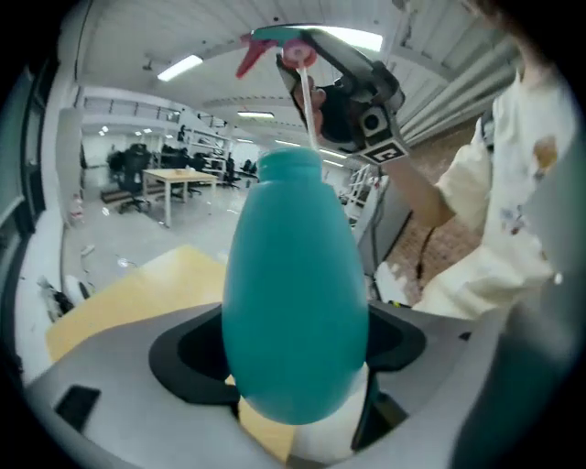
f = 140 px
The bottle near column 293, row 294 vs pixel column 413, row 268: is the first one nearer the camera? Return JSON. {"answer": true}
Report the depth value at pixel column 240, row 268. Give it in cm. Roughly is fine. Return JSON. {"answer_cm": 7}
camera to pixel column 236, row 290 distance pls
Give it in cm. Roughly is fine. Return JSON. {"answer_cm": 7}
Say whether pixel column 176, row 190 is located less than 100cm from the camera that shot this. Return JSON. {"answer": false}
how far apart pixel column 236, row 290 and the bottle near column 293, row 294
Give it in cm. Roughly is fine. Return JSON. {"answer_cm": 3}
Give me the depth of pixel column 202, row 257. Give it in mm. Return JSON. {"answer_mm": 505}
